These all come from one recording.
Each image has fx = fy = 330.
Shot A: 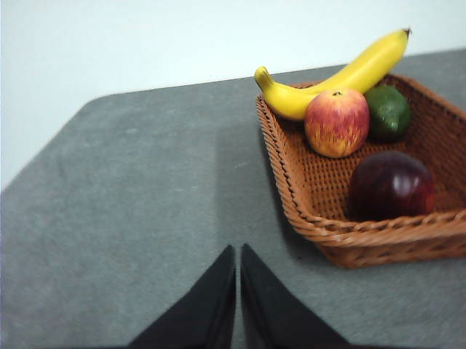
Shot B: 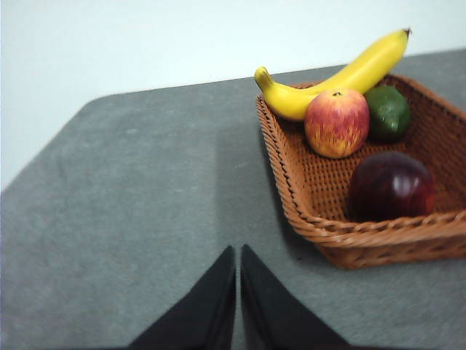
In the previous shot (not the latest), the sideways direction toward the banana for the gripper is right.
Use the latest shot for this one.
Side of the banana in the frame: right.
